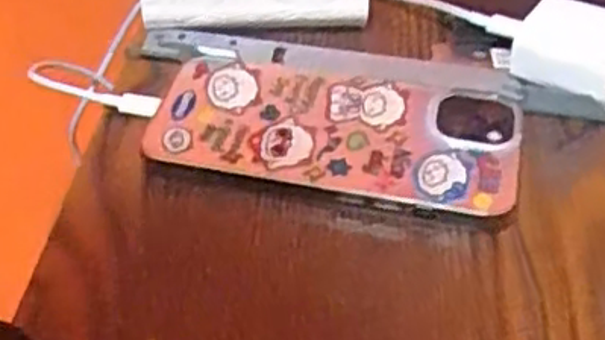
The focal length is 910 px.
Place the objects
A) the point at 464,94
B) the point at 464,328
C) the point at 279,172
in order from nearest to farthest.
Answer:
the point at 464,328, the point at 279,172, the point at 464,94

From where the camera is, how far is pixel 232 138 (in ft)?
1.138

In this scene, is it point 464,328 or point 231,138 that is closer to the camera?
point 464,328

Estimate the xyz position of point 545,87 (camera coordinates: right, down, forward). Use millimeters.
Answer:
(98, -34, 371)

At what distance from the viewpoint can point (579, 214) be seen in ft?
1.093

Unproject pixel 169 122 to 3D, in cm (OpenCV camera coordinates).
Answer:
(-5.3, -1.9, 35.3)

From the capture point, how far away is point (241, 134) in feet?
1.145

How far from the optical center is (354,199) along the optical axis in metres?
0.336

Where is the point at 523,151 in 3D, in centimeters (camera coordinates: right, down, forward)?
(8.5, -0.7, 35.2)

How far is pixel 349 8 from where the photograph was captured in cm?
39.8

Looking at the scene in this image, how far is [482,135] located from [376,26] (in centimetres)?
9.2

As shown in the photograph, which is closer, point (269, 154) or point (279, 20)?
point (269, 154)

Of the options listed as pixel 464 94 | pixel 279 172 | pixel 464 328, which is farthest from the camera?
pixel 464 94

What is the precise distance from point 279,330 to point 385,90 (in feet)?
0.355

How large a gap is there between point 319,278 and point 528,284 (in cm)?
7.3

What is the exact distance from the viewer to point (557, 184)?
0.345m

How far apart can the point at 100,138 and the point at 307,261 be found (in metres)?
0.098

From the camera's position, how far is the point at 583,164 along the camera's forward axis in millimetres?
358

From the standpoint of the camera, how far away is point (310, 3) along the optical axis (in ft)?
1.309

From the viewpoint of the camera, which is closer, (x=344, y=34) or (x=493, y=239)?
(x=493, y=239)

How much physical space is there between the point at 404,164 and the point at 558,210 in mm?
57

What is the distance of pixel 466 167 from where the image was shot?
1.121 ft

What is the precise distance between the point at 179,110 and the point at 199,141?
18mm
